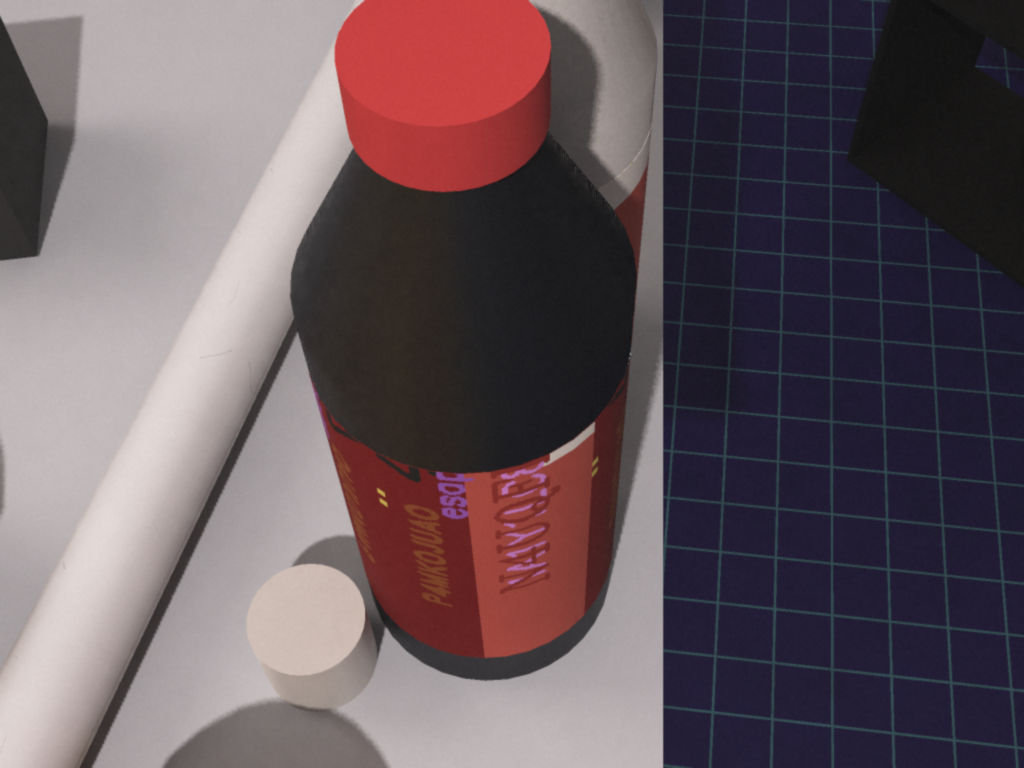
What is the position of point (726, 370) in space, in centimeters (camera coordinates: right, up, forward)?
(24.0, 1.5, 146.5)

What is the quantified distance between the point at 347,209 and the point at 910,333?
4.501 ft

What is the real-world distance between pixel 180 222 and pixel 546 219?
215 millimetres

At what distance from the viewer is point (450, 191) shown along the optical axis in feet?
0.613

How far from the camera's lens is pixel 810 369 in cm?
146.3

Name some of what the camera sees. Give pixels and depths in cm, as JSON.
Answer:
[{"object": "cylinder", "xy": [312, 637], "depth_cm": 28.9}]

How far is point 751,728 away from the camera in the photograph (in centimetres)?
124.6

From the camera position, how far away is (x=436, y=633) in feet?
0.943

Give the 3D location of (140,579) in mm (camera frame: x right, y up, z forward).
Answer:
(-86, -45, 302)

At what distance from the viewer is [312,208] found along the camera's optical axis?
0.358 metres

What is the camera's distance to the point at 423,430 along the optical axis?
211 mm

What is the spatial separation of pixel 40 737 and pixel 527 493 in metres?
0.126

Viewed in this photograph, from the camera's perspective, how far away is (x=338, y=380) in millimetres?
212

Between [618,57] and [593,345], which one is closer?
[593,345]

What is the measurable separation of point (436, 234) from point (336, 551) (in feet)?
0.501

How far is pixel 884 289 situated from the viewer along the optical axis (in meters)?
1.520

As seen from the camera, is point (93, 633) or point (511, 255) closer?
point (511, 255)

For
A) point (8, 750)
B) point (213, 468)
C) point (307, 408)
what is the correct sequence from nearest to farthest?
point (8, 750) < point (213, 468) < point (307, 408)
